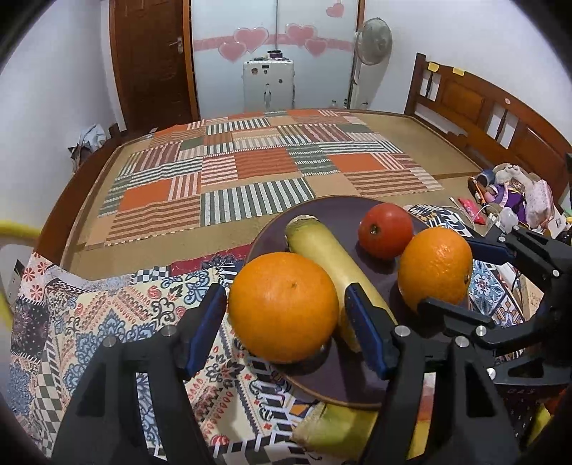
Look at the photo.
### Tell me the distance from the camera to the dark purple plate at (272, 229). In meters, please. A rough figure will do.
approximately 0.19 m

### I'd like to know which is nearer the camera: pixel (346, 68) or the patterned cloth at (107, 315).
the patterned cloth at (107, 315)

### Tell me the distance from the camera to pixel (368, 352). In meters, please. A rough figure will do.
approximately 0.07 m

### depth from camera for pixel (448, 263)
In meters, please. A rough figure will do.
approximately 0.11 m

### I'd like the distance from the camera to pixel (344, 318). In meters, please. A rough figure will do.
approximately 0.12 m

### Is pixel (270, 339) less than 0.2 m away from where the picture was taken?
yes

